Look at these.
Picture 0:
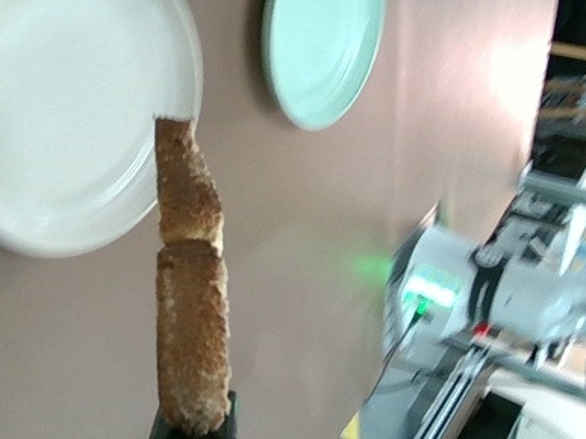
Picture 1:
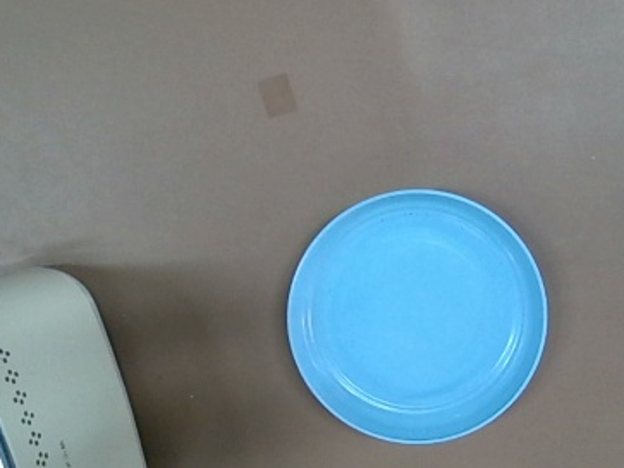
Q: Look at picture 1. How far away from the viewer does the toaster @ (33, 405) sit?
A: 41.4 centimeters
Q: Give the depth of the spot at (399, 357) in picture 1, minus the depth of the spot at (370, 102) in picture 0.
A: -23.7 centimeters
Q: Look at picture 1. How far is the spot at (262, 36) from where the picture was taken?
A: 51.8 centimeters
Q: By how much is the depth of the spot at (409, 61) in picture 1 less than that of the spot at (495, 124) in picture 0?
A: 77.6 centimeters
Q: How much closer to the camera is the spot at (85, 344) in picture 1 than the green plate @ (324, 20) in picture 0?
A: 11.2 centimeters
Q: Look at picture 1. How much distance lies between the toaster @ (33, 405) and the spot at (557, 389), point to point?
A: 38.1 centimeters
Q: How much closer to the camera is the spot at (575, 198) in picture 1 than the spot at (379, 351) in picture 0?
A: 56.6 centimeters
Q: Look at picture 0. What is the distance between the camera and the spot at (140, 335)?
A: 51.2 centimeters
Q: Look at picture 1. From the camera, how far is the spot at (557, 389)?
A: 51.9 centimeters
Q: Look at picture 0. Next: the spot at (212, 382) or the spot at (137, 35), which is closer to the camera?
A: the spot at (212, 382)
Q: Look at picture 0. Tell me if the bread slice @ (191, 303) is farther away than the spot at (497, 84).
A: nope
